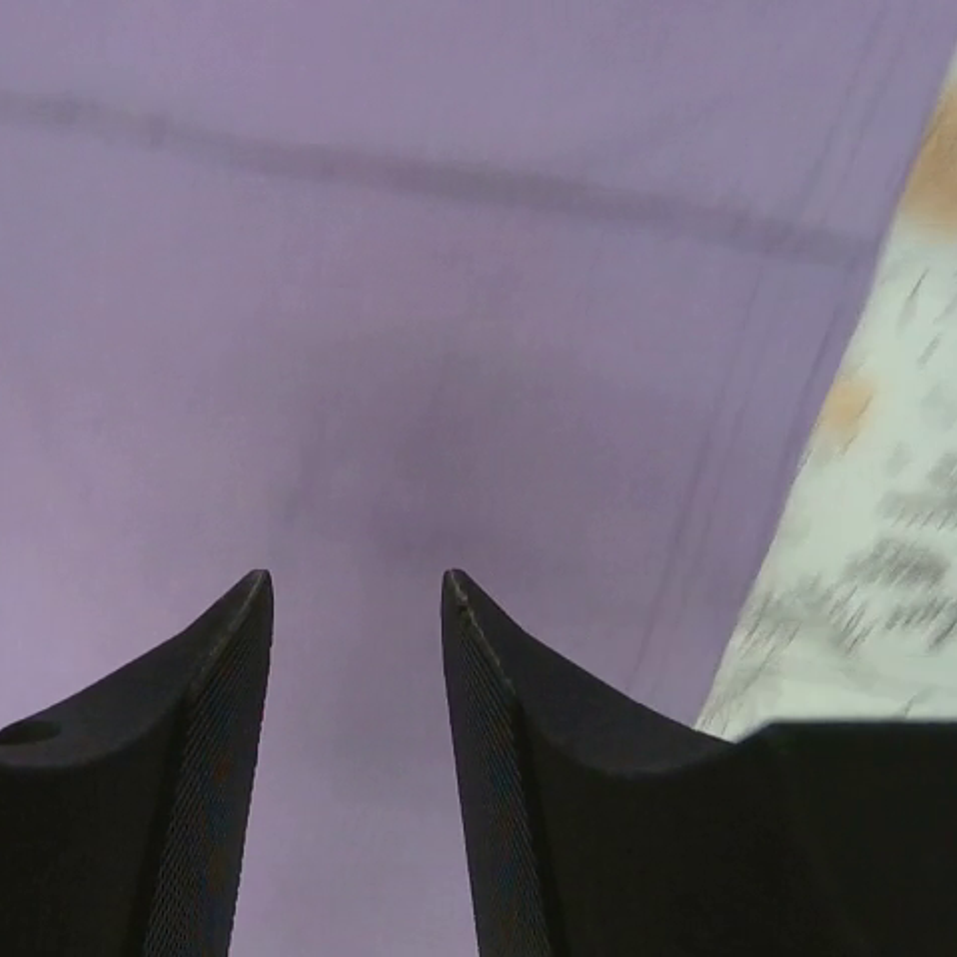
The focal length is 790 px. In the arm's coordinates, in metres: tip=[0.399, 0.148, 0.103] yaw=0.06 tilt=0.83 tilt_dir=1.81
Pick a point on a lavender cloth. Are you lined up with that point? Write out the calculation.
Lavender cloth: at (478, 284)
Going straight down, the gripper lands at: (419, 533)
Gap right in the picture ≈ 0.017 m
Gap up in the picture ≈ 0.073 m
Picture right, in the arm's axes = (cos(yaw), sin(yaw)) = (cos(0.06), sin(0.06)) = (0.998, 0.060)
Picture up, in the arm's axes = (-sin(yaw), cos(yaw)) = (-0.060, 0.998)
Move = gap right · picture right + gap up · picture up = 0.017 · (0.998, 0.060) + 0.073 · (-0.060, 0.998) = (0.013, 0.074) m
New position = tip + move = (0.399, 0.148) + (0.013, 0.074) = (0.412, 0.222) m
Length of the move = √(0.013² + 0.074²) = 0.075 m
Lined up (within 0.02 m)? 0.075 ≥ 0.02, so no
